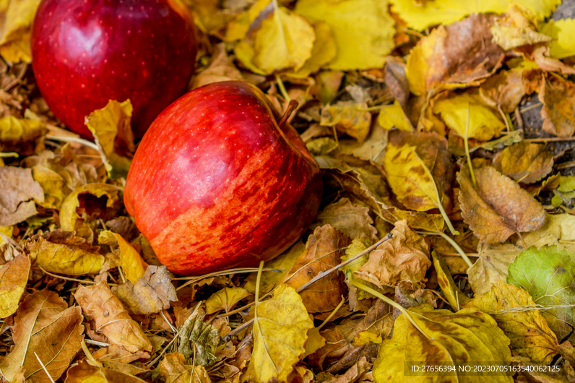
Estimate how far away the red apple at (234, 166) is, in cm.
51.5
